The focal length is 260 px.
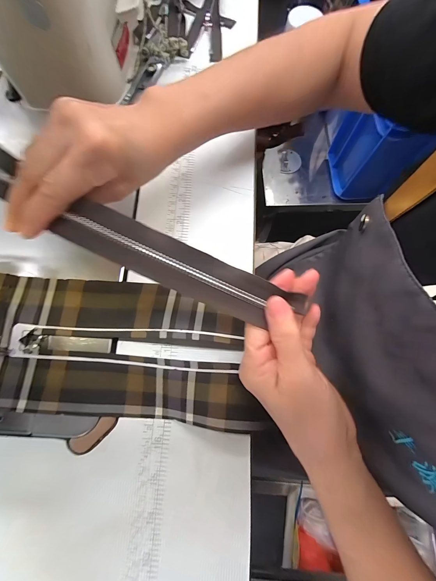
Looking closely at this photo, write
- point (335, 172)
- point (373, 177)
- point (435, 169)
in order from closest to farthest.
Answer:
point (435, 169)
point (373, 177)
point (335, 172)

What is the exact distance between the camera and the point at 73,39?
0.772 feet

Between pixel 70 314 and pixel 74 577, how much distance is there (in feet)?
0.636

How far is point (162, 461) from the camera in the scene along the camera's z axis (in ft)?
0.690

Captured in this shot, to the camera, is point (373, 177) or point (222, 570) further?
point (373, 177)

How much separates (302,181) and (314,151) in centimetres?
8.6

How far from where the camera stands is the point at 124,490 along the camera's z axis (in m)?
0.206

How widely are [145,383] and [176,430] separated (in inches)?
1.78

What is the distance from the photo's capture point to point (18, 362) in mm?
227

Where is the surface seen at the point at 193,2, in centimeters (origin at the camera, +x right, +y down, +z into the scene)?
(-3.2, -37.6, 34.4)

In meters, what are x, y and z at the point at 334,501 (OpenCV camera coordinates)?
(0.070, 0.126, 0.158)

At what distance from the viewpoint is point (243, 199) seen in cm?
27.4

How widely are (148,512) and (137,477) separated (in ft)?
0.083

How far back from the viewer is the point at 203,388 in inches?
8.19

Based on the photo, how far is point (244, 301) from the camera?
183 mm

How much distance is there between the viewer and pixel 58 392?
22.3cm

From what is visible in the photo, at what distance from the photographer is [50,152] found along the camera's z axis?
0.154 m

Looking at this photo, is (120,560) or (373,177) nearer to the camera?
(120,560)

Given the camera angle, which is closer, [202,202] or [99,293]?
[99,293]

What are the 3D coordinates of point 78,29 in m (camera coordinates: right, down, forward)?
(-0.123, -0.231, 0.232)

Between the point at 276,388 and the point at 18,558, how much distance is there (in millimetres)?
227

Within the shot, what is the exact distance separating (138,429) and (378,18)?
1.242 feet

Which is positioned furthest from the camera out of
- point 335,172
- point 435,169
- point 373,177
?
point 335,172
